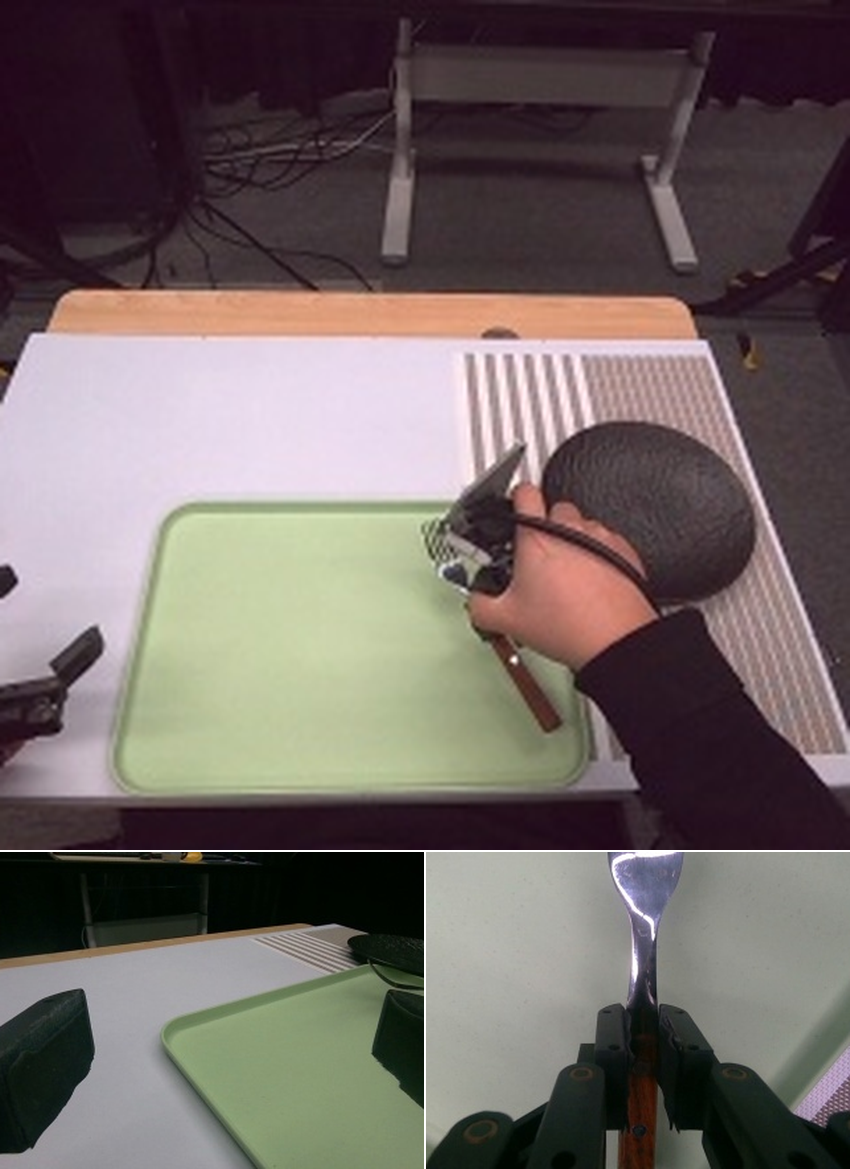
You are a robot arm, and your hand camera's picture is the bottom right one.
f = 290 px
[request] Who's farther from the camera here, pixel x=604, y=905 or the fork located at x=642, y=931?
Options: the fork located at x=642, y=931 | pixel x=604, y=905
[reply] pixel x=604, y=905
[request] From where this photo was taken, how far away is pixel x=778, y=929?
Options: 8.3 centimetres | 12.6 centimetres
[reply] 12.6 centimetres
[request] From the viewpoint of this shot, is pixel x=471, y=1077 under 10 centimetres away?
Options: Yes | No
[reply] No
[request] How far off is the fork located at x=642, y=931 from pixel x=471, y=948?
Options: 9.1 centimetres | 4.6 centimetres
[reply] 9.1 centimetres
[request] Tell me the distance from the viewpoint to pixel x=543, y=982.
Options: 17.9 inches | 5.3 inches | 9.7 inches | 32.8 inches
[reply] 5.3 inches
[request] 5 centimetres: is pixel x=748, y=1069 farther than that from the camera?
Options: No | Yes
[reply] Yes
